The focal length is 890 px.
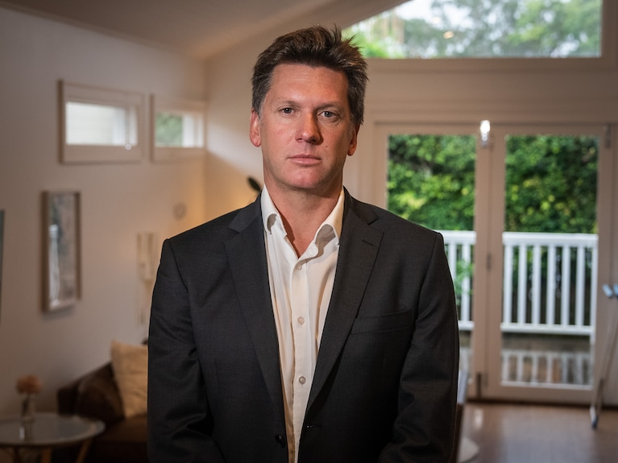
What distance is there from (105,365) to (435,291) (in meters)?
3.43

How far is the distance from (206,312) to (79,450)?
3.03 meters

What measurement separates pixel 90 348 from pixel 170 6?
2.09 m

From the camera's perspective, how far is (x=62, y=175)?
15.9ft

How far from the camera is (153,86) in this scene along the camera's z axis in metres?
6.06

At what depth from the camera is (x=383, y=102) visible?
6701 millimetres

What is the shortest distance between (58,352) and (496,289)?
133 inches

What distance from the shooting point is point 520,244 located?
6744mm

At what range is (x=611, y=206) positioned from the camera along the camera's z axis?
6605mm

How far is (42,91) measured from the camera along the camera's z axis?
4.65 metres

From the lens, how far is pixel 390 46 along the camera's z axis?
6.72 m

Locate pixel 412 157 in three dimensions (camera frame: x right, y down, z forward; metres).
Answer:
(0.80, -0.57, 6.82)

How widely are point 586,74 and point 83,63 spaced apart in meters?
3.62

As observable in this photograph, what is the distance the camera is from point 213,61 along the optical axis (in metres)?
7.03

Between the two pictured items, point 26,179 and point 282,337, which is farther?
point 26,179

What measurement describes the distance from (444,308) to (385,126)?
5223 millimetres

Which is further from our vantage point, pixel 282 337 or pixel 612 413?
pixel 612 413

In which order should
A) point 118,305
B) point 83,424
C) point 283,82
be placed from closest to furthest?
point 283,82 → point 83,424 → point 118,305

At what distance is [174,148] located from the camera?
6451mm

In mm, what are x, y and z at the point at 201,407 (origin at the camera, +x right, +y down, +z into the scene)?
(-199, 324, 1635)

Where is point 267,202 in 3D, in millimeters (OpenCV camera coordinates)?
(-78, -55, 1688)

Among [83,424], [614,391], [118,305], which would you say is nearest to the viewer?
[83,424]

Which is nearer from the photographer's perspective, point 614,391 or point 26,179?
point 26,179
